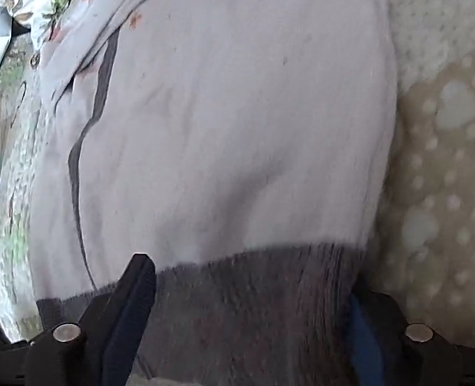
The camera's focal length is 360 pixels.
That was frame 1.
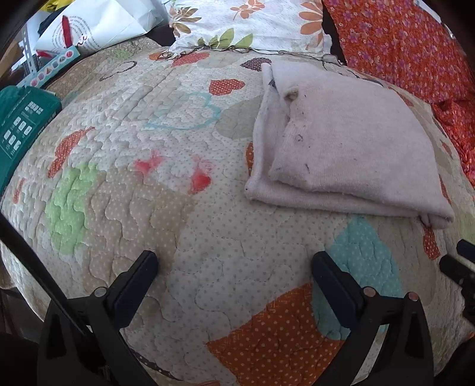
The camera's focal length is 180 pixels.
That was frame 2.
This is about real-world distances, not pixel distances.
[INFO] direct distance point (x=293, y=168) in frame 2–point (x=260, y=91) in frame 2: 18.3 centimeters
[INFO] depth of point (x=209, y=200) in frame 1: 14.3 centimeters
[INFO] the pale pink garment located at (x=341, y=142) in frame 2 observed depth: 11.1 centimeters
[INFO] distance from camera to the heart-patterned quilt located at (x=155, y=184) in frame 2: 13.4 centimeters
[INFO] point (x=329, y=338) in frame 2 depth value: 7.7 centimeters
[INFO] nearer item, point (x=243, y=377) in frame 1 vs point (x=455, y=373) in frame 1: point (x=455, y=373) in frame 1
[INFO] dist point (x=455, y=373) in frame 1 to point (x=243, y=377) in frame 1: 7.6 centimeters
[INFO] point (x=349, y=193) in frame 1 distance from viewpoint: 10.1 centimeters
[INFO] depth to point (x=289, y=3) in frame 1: 13.8 centimeters
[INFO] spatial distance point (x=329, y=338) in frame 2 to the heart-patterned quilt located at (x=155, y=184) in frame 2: 16.7 centimeters
